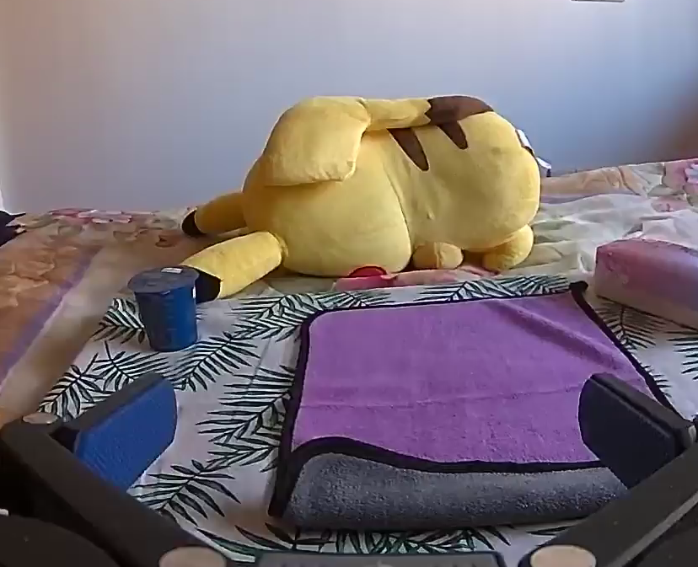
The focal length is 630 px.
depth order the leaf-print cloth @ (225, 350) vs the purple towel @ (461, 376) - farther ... leaf-print cloth
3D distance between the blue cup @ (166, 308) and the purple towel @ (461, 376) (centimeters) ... 27
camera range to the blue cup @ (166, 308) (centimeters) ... 56
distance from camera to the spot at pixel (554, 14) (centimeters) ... 161
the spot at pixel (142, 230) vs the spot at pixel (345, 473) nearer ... spot at pixel (345, 473)
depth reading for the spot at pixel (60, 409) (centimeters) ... 47
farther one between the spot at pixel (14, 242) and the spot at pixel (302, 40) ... spot at pixel (302, 40)
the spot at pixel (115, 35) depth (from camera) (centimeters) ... 163
